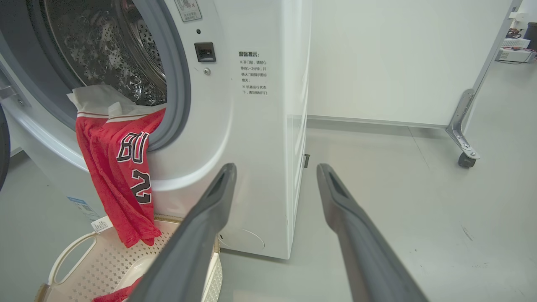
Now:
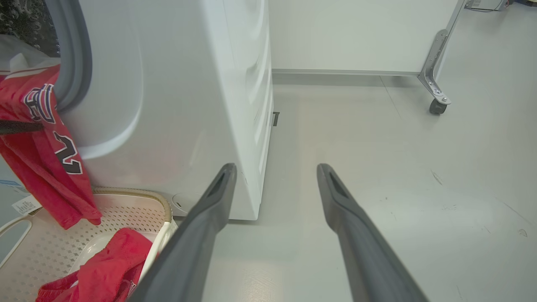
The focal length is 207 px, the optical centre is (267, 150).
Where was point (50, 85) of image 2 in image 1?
[146, 133]
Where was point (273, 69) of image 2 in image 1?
[308, 115]
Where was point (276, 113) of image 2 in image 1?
[307, 155]
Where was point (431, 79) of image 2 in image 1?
[459, 133]
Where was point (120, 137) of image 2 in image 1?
[190, 176]
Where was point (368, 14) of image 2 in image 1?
[397, 73]
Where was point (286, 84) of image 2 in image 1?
[319, 129]
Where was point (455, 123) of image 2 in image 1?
[486, 178]
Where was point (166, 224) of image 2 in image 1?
[215, 254]
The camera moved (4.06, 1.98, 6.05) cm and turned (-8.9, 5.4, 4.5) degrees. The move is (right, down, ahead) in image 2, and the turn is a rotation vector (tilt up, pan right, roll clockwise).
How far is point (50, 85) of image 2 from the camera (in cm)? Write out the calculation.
Match in image 1: (146, 133)
Lens distortion: too large to triangulate
Estimated depth ~ 24.2 cm
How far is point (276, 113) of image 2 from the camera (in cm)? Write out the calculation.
Match in image 1: (307, 155)
Lens distortion: small
With the camera's turn undone = (307, 155) rotated by (8.9, -5.4, -4.5) degrees = (286, 120)
Shift in x = 286 - 276 = 10 px
Pixels from centre = 286 - 267 = 19 px
Depth = (focal length * move right - pixels from centre * move ahead) / shift = (207 * 4.06 - 19 * 6.05) / 10 = (840.42 - 114.95) / 10 = 725.47 / 10 = 72.5 cm
